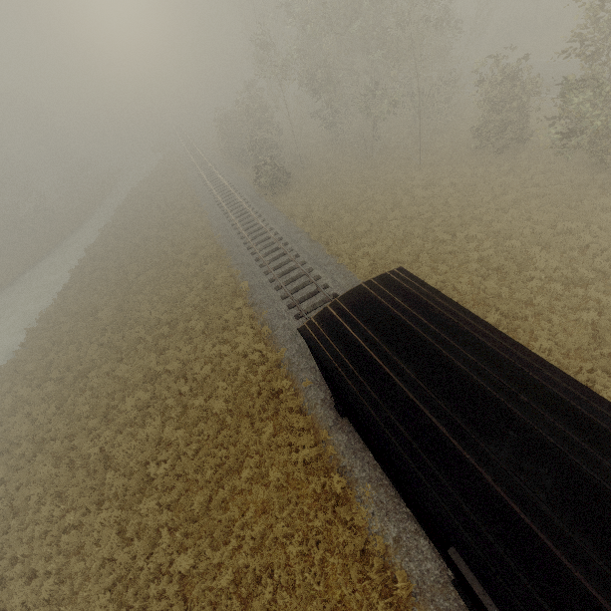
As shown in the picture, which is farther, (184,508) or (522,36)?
(522,36)

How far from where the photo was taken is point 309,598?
8.88 m

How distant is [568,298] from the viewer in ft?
42.4

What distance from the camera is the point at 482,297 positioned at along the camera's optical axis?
45.6 feet

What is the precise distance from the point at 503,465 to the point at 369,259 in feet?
46.5

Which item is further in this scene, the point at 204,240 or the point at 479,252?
the point at 204,240

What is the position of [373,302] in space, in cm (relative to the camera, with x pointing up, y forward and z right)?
(8, 815, 171)

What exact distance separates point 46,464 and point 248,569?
40.4 feet

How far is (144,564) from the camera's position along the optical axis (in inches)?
419

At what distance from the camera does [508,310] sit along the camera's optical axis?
43.3 feet

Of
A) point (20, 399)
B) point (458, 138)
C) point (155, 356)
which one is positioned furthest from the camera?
point (458, 138)

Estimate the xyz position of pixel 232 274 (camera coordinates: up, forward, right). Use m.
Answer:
(2.12, 21.77, -5.01)

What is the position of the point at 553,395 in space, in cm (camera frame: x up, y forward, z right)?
(-153, 548, 422)

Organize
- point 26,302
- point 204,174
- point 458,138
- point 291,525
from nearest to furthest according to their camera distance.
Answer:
point 291,525, point 458,138, point 26,302, point 204,174

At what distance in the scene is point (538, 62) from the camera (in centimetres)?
3159

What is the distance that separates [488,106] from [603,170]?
24.1 ft

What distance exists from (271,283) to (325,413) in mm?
9100

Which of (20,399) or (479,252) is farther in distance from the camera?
(20,399)

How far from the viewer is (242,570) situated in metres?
9.83
